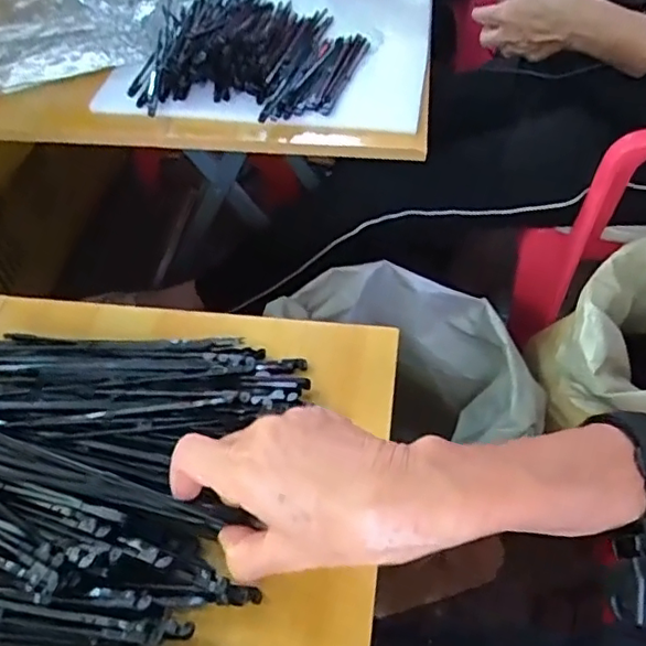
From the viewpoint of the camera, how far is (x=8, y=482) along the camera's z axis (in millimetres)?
368

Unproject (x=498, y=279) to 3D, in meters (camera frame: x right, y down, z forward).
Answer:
(0.279, -0.067, 0.996)

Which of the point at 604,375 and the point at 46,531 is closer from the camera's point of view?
the point at 46,531

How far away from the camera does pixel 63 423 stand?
1.275 feet

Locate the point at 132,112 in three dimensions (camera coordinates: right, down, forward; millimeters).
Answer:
(-206, -228, 723)

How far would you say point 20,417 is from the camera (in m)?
0.395

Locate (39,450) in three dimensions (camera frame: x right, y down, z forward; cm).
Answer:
(-16.5, 7.5, 38.0)

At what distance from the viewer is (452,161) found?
2.611ft

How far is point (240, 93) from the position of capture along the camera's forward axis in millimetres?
738

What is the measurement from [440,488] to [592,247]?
2.134 ft

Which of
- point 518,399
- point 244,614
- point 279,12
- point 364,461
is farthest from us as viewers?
point 279,12

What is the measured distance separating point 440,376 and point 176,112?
0.453m

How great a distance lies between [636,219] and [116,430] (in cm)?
69.2

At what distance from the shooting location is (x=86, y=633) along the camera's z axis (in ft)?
1.035

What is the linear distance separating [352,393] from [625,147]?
0.476m

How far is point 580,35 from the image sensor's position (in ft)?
2.216

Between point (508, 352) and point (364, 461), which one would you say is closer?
point (364, 461)

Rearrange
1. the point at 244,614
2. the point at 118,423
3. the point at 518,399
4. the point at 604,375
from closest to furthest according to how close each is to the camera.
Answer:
the point at 244,614 → the point at 118,423 → the point at 604,375 → the point at 518,399

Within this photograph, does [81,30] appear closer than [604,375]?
No

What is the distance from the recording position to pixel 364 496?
0.901ft

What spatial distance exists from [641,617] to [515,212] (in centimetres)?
59.0

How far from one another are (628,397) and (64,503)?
501 mm

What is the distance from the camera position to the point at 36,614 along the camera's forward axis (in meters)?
0.322
